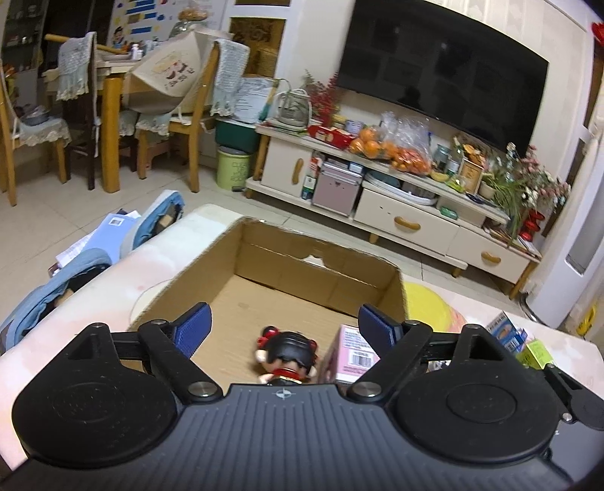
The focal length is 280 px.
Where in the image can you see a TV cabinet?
(408, 223)

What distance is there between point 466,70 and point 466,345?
5.146ft

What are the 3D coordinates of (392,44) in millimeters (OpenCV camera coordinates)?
(567, -1106, 1159)

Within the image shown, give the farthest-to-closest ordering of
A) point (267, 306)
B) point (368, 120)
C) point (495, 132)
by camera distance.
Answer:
point (368, 120)
point (495, 132)
point (267, 306)

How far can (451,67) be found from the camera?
3.429 ft

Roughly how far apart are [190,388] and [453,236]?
1.347 meters

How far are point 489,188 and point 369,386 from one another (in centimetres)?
151.9

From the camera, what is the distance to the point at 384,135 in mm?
1330

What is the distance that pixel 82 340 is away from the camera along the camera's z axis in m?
0.074

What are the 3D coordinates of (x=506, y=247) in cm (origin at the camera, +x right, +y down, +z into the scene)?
(102.6, -0.5, 103.4)

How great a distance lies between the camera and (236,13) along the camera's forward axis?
63.07 inches

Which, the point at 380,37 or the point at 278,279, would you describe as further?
the point at 380,37

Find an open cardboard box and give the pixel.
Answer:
(264, 242)

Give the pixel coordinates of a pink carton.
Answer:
(353, 351)

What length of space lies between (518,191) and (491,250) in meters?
0.358

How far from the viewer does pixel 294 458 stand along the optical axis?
42 mm

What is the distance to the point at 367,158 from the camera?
51.38 inches

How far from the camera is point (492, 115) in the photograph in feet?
3.341

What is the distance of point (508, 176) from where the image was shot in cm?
108.0

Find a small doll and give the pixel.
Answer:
[287, 351]

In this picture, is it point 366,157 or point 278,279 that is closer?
point 278,279
